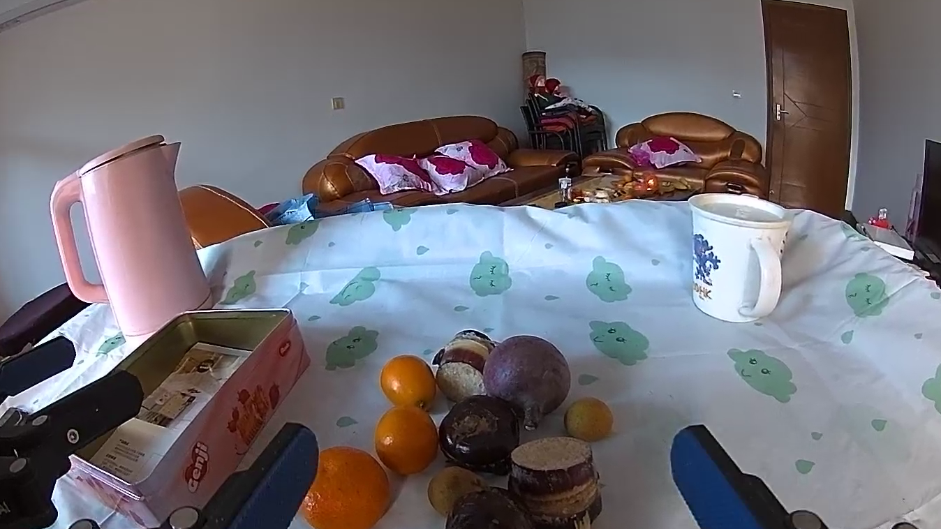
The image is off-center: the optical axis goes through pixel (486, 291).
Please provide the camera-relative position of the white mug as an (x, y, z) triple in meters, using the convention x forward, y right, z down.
0.307, 0.198, -0.038
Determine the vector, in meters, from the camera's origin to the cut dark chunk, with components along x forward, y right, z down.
0.170, 0.026, 0.073
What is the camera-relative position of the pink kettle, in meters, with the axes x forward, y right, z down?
0.354, -0.394, -0.076
